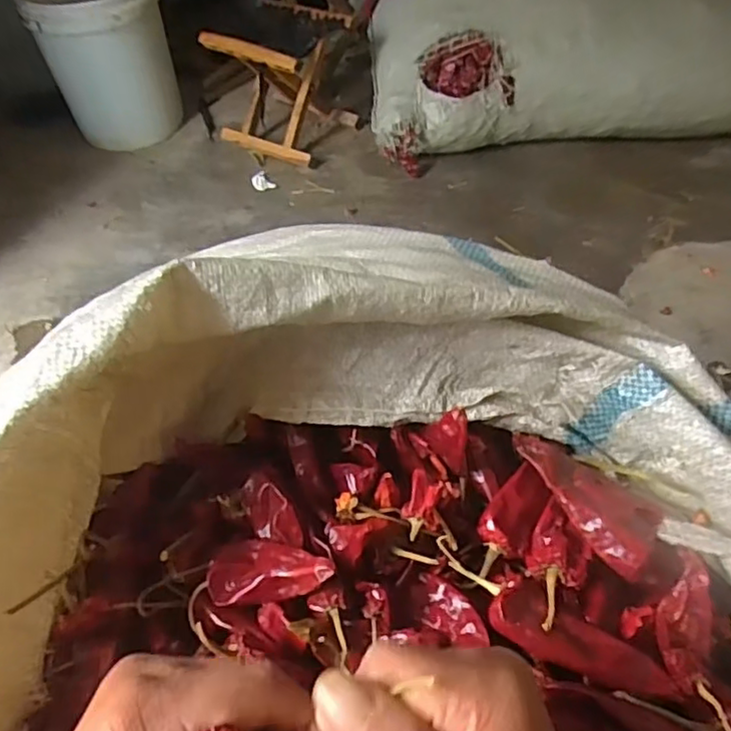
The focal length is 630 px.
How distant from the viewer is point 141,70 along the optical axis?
147.3cm

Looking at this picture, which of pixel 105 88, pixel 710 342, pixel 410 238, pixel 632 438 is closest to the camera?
pixel 632 438

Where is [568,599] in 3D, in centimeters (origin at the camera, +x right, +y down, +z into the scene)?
(10.9, 12.6, 33.6)

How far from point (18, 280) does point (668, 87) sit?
145.8 cm

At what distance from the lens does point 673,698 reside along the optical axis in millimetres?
301

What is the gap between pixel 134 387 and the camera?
42.6 cm

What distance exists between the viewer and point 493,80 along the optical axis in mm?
1345

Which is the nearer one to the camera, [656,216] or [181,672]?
[181,672]

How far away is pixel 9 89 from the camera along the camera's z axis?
1738 mm

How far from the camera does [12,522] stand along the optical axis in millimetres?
359

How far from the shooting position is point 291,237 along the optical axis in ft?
1.599

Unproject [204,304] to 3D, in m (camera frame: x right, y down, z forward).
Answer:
(-0.080, -0.030, 0.311)

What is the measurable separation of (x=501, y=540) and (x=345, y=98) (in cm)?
151.2

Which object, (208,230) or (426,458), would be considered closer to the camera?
(426,458)

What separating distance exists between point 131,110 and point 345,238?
129.3cm

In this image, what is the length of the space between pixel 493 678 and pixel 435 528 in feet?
0.423

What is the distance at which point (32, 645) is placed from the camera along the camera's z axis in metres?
0.332

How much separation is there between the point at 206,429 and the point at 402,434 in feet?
0.421

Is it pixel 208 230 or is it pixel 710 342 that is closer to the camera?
pixel 710 342

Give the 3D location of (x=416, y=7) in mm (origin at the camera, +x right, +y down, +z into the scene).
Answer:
(117, -827, 1445)

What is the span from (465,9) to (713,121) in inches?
24.29

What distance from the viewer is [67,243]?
4.445 ft

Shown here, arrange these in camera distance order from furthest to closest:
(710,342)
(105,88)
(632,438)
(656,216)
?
(105,88) → (656,216) → (710,342) → (632,438)
